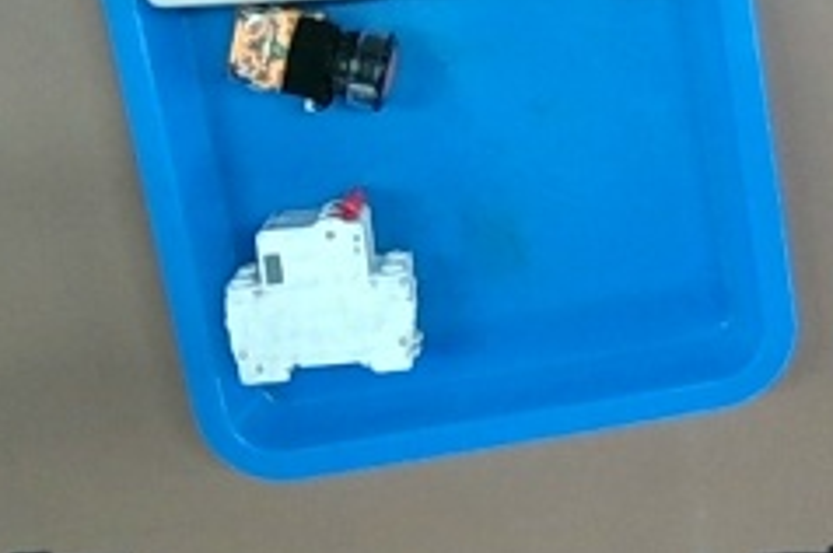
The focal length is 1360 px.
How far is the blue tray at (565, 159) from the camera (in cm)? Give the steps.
Real span ~ 26.1 cm
Edges: (128, 106), (746, 3)
Span in pixels = sqrt((746 - 128)**2 + (106 - 3)**2) = 627 px
Depth = focal length * real span / span in pixels = 1360 * 26.1 / 627 = 56.6 cm
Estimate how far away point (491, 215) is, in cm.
60.7
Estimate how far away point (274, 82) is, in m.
0.56
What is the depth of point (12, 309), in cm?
61.0
